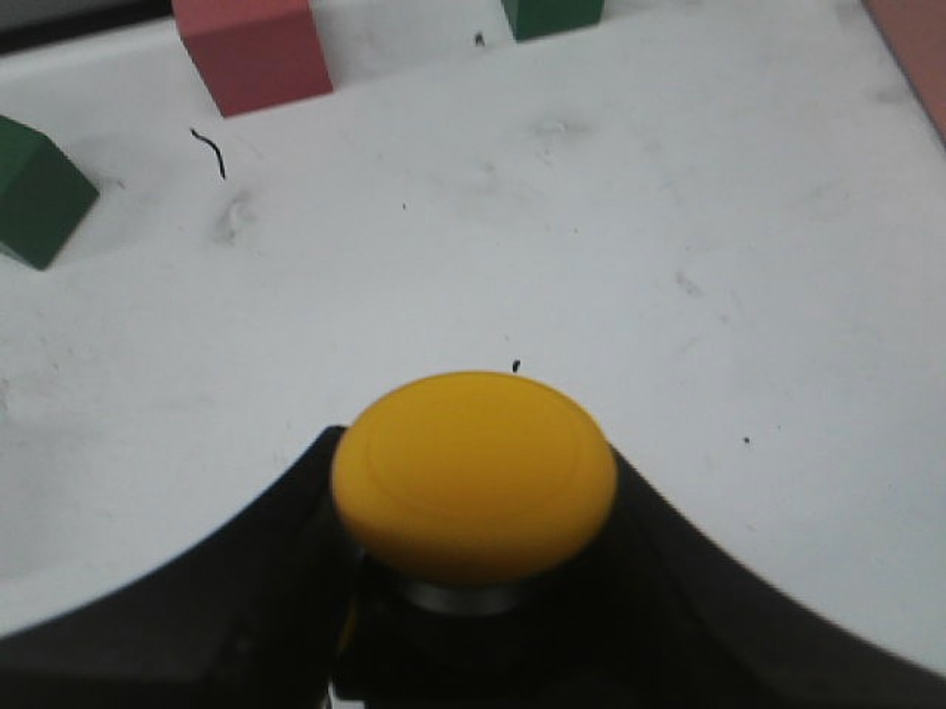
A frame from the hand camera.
If a gradient fades the image to black at its top edge, which of the red cube at <254, 50> or the round yellow-orange cap at <475, 479> would be dimmed more?
a. the red cube
b. the round yellow-orange cap
-> a
Assuming the round yellow-orange cap at <475, 479> and the red cube at <254, 50> were identical in real size, which would cover fewer pixels, the round yellow-orange cap at <475, 479> or the red cube at <254, 50>?
a. the red cube
b. the round yellow-orange cap
-> a
Should I advise someone starting from the red cube at <254, 50> to search to the left in the image for the round yellow-orange cap at <475, 479>?
a. yes
b. no
-> b
Suppose a light puff of air blows the red cube at <254, 50> slightly toward the camera's left. Do the red cube at <254, 50> and the round yellow-orange cap at <475, 479> end up closer together or further apart?
a. closer together
b. further apart
-> b
